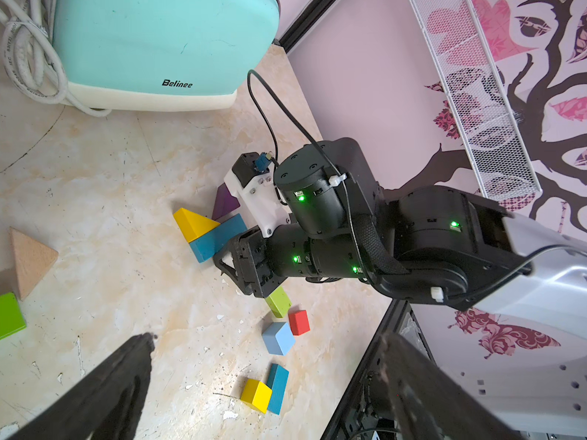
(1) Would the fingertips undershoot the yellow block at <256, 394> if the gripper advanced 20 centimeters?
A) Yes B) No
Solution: B) No
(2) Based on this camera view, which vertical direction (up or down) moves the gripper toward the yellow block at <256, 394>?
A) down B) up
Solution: A) down
